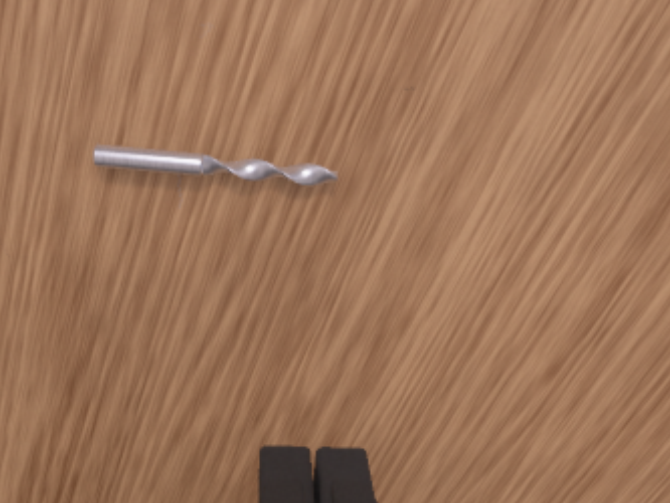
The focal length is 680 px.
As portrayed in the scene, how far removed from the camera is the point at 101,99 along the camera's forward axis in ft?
0.56

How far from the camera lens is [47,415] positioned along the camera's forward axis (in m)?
0.21

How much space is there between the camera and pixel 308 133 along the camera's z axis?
17.6 cm

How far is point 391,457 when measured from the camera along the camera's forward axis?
0.22 metres

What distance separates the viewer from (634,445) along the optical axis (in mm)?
224

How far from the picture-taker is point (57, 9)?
16.1 centimetres

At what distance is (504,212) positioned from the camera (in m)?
0.19

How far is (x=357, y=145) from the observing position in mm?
178
